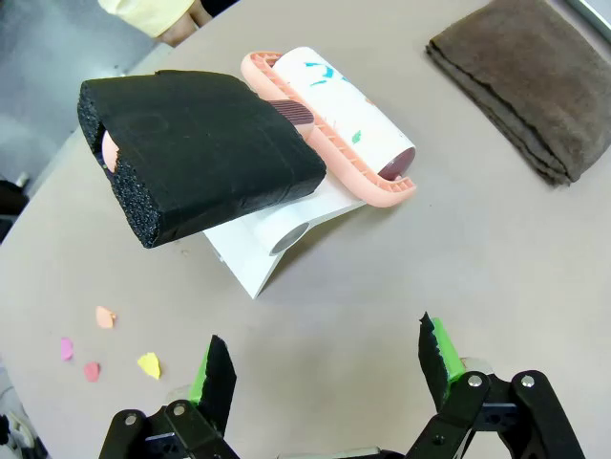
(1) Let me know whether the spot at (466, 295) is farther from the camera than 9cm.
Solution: yes
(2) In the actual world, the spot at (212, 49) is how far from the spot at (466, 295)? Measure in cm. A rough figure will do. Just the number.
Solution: 30
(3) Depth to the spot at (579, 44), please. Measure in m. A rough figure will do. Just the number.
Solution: 0.22
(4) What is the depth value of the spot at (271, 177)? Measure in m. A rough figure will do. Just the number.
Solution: 0.13
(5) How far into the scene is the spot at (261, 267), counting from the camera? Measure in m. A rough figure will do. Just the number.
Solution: 0.21
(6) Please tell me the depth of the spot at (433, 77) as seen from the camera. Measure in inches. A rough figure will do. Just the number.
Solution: 9
